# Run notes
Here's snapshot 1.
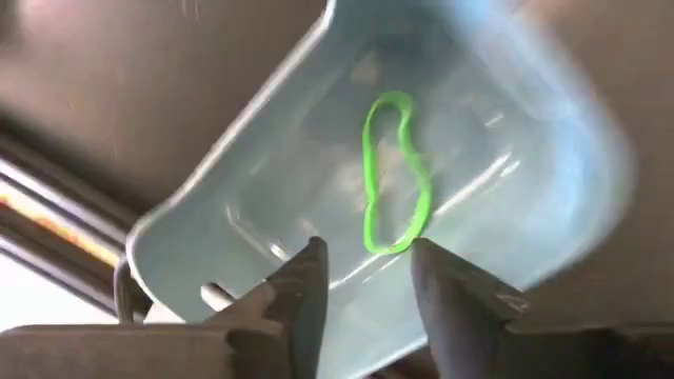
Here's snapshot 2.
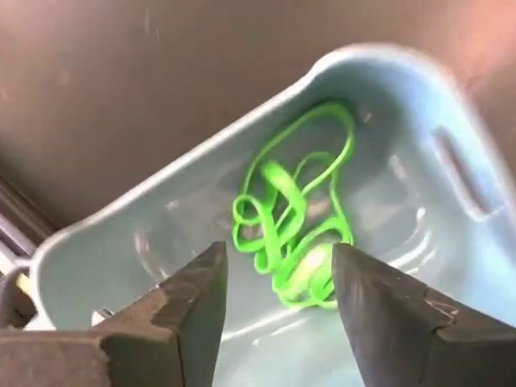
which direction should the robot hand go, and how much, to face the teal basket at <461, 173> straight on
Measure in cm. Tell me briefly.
7.8 cm right and 1.6 cm up.
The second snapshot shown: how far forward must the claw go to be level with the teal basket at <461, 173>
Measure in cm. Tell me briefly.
4.1 cm in the pointing direction.
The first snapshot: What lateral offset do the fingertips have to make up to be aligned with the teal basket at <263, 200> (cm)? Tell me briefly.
5.0 cm left, roughly.
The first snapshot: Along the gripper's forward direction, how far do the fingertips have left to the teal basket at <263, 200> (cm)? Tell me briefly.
6.8 cm forward.
